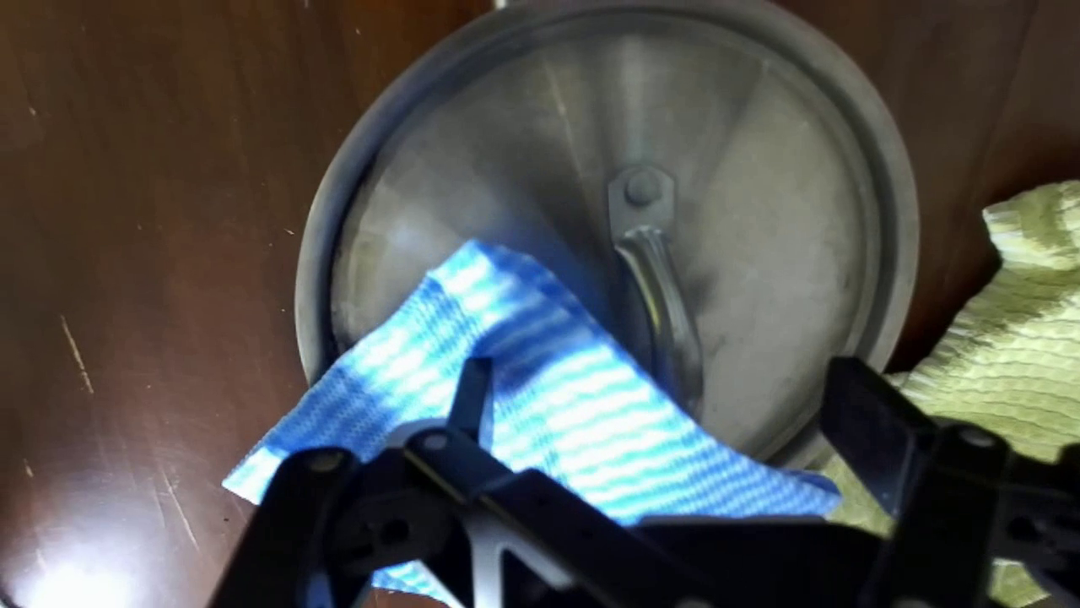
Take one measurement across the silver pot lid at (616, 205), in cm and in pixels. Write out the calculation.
Physical size ≈ 17.7 cm
Edge pixels: (337, 157), (914, 256)
Size in the image = √((914 − 337)² + (256 − 157)²) = 585 px
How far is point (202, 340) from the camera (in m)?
0.26
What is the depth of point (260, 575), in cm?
8.2
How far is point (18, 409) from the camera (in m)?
0.26
